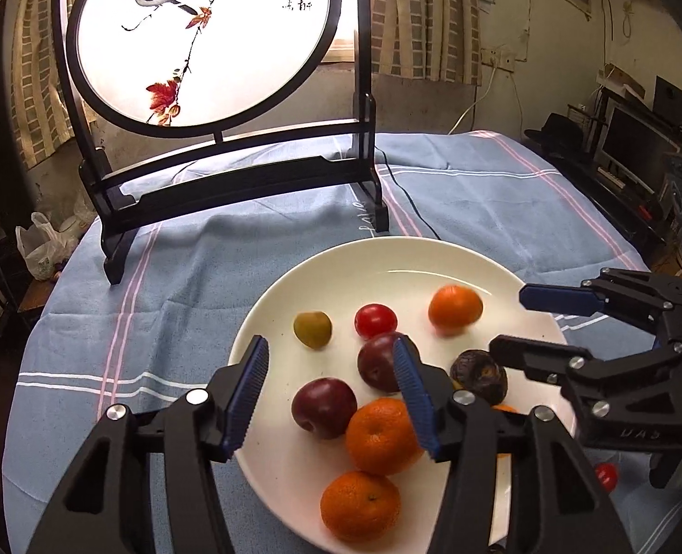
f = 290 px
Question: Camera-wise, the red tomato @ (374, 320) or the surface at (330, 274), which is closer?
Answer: The red tomato @ (374, 320)

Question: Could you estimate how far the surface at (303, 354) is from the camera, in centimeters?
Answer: Approximately 20.7 centimeters

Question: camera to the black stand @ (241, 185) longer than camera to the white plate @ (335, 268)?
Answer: Yes

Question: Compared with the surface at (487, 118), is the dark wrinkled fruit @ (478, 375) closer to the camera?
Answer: Yes

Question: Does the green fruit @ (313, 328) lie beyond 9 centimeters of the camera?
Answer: Yes

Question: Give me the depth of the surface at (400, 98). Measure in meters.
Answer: Approximately 0.881 meters

